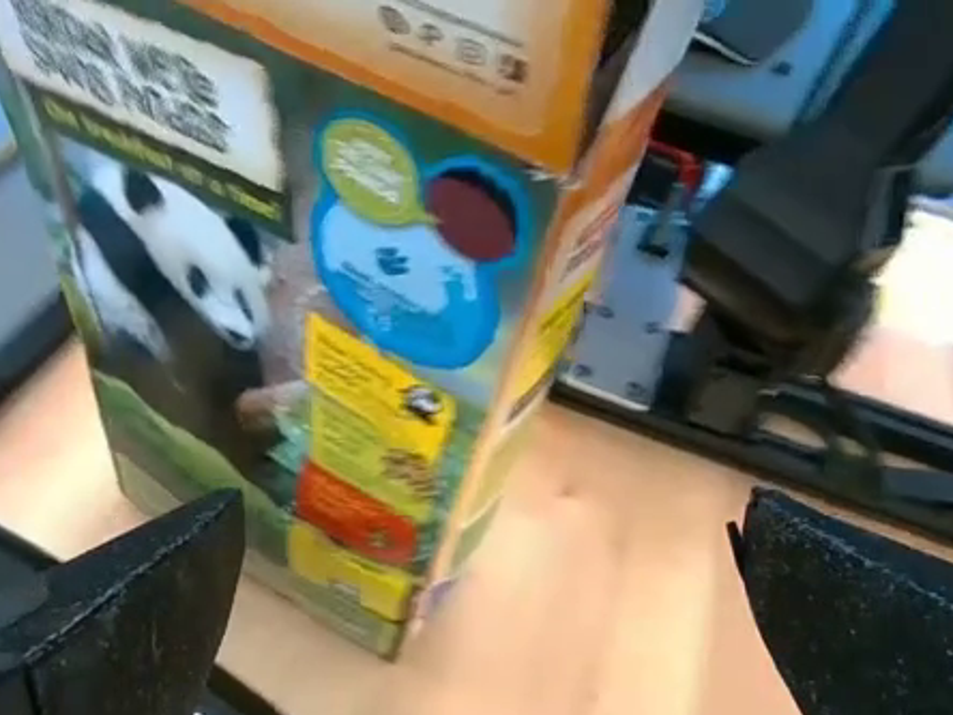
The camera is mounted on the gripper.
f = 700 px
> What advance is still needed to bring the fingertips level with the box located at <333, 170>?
Approx. 4.1 cm.
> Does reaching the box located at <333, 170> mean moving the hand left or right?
Left.
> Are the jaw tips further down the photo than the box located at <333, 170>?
Yes.
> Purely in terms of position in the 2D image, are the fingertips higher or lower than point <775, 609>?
Higher.
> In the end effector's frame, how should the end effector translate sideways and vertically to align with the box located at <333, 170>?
Left by 2.6 cm and up by 5.0 cm.
